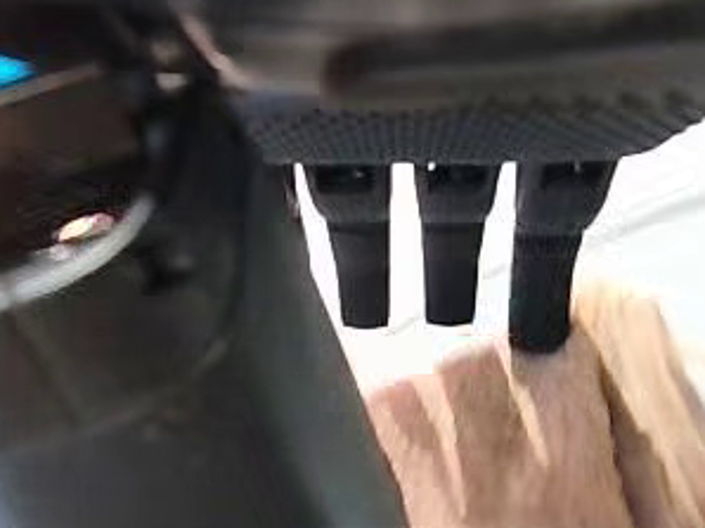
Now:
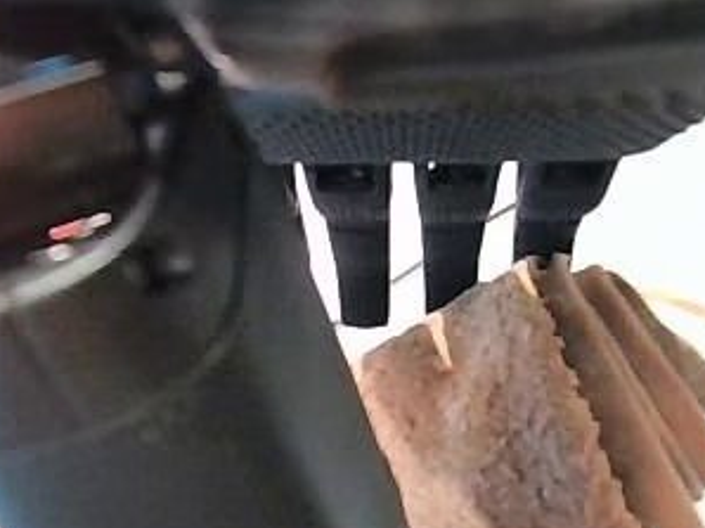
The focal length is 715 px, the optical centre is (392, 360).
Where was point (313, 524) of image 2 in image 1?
on the gripper
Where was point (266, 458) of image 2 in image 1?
on the gripper
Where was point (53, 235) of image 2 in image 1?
on the gripper
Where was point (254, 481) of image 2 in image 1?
on the gripper
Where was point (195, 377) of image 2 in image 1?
on the gripper
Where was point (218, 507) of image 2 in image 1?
on the gripper
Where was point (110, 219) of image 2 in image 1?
on the gripper
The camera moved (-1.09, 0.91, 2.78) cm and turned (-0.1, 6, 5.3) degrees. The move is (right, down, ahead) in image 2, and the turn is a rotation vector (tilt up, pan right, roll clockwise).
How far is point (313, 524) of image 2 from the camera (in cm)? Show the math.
Match in image 1: it moves with the camera, so can't triangulate
Estimated depth ≈ 7.3 cm
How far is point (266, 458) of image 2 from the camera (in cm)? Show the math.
Match in image 1: it moves with the camera, so can't triangulate
Estimated depth ≈ 6.7 cm
